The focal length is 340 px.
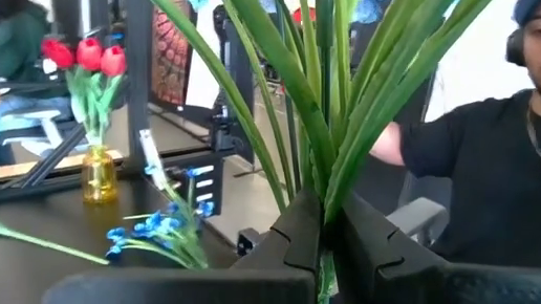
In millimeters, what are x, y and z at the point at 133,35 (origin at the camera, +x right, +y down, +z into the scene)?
(-292, -252, 745)

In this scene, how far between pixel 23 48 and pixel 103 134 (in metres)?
1.322

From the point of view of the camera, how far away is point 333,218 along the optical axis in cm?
8.8

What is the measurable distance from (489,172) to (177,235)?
62.9 centimetres

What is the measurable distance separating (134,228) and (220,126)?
1.414ft

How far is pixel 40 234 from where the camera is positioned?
59.8 cm

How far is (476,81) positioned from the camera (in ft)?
5.662

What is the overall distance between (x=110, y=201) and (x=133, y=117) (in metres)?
0.202

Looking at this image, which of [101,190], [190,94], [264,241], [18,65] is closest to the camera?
[264,241]

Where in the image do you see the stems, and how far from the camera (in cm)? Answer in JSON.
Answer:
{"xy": [319, 111], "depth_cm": 9.5}

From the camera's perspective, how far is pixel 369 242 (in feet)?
0.222

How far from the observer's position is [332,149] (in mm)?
100

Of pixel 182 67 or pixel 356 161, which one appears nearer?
pixel 356 161

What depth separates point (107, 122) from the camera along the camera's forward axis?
0.658 metres

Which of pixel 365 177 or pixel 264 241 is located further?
pixel 365 177

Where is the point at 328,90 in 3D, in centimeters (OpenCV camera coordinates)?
(1.8, -1.9, 10.4)

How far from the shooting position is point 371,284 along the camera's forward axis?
2.42 inches

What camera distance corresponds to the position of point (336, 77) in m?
0.103
